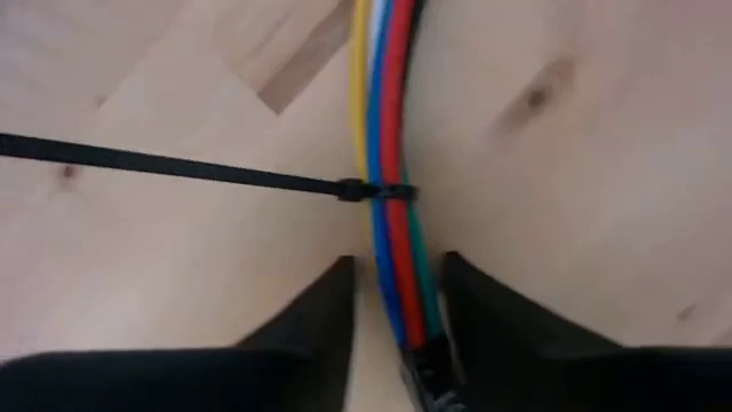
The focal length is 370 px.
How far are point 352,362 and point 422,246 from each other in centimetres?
3.7

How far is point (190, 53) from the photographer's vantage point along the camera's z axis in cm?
10.1

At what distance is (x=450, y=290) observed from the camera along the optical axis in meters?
0.096

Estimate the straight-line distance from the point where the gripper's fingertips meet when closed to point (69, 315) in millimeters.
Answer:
101

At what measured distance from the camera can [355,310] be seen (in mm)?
95

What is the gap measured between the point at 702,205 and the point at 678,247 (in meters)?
0.012

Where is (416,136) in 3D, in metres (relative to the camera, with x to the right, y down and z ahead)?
(0.012, -0.018, 0.094)

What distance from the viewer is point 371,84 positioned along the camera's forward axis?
0.092m

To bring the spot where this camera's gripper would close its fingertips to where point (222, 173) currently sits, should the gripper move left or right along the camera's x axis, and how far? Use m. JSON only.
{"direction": "left", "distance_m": 0.051}

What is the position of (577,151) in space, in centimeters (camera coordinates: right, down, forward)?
(5.3, -1.5, 9.4)

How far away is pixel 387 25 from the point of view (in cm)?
9.0

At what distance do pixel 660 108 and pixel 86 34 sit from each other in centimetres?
15.5

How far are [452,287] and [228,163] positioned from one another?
0.226 ft

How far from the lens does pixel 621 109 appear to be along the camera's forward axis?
0.092 m

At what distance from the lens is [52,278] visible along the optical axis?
11.0 centimetres

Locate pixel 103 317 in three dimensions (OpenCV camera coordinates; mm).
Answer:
(-79, 32, 110)

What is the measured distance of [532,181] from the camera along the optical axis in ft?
0.314

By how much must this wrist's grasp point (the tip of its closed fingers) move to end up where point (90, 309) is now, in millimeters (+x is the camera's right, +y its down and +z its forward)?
(-93, 11, 0)

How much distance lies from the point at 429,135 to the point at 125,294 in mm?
99

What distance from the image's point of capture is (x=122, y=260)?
0.108m

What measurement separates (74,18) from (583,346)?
0.146m
